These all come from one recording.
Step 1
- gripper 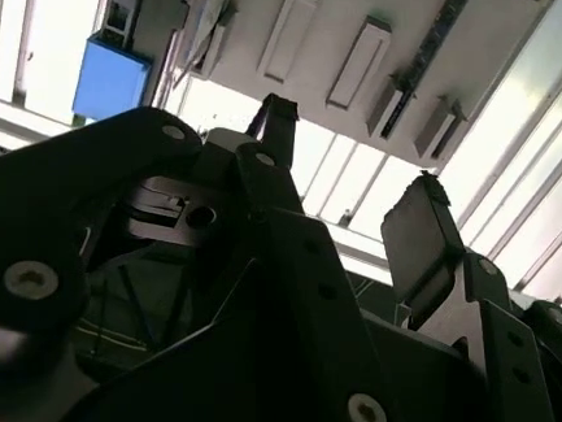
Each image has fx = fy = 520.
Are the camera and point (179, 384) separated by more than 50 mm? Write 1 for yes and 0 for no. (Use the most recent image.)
1
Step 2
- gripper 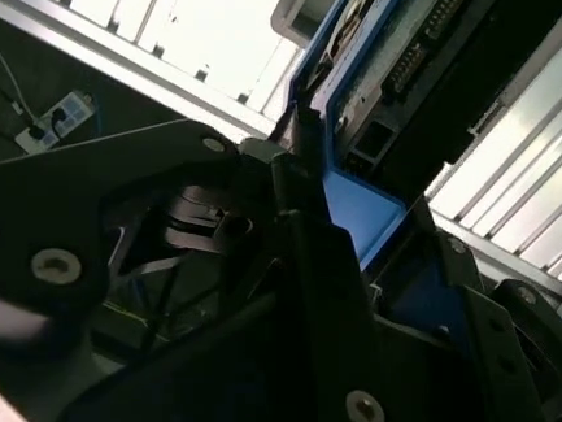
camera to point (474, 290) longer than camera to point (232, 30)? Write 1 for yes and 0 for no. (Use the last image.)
0
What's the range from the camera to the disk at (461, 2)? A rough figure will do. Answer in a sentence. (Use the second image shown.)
I'd estimate 100 mm.
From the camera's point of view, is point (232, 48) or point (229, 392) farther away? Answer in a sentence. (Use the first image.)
It would be point (232, 48).
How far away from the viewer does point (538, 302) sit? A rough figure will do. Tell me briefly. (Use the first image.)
Around 115 mm.
